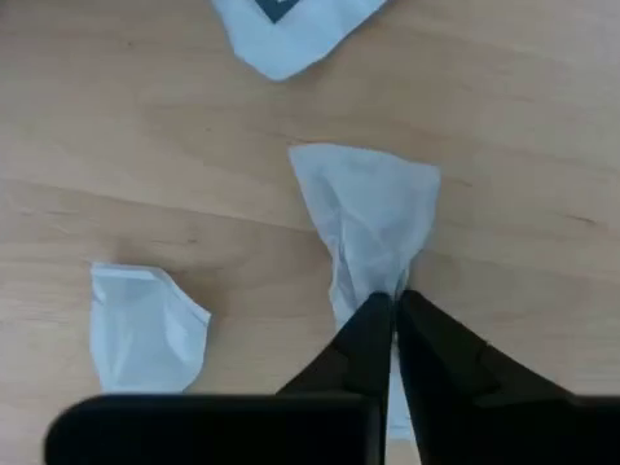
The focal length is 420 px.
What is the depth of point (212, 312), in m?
0.111
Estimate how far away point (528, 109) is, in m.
0.086
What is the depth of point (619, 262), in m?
0.101
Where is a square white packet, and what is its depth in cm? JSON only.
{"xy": [148, 332], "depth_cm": 10.8}
